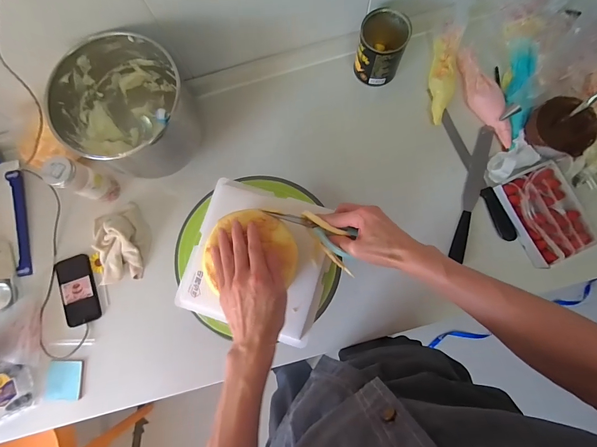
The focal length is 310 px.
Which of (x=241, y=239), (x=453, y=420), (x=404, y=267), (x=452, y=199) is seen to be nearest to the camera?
(x=453, y=420)

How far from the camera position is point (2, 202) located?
2.394 feet

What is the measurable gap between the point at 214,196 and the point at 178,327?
33.3 centimetres

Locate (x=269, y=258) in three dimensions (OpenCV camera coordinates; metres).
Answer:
(-0.041, 0.050, 0.438)

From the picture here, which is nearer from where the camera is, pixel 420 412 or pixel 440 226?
pixel 420 412

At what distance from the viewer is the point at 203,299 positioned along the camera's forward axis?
0.53m

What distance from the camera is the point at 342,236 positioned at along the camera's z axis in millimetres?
457

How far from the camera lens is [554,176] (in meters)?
0.63

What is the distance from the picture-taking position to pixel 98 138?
2.094ft

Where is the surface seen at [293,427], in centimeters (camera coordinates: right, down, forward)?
(-0.7, 27.6, 42.0)

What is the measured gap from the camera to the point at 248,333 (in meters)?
0.40

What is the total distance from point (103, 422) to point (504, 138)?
184.4 cm

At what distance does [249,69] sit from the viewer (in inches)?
29.91

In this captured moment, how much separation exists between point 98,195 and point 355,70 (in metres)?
0.63

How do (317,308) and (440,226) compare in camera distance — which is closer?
(317,308)

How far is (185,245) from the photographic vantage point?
0.56 metres

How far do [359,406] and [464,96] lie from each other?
679 mm

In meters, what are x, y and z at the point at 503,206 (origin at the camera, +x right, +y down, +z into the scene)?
(0.427, -0.035, 0.647)

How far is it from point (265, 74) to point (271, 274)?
0.56m

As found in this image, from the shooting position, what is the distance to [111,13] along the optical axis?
511 millimetres

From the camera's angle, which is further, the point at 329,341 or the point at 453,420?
the point at 329,341

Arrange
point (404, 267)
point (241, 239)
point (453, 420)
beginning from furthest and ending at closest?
point (241, 239), point (404, 267), point (453, 420)

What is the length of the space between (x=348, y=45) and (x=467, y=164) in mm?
377
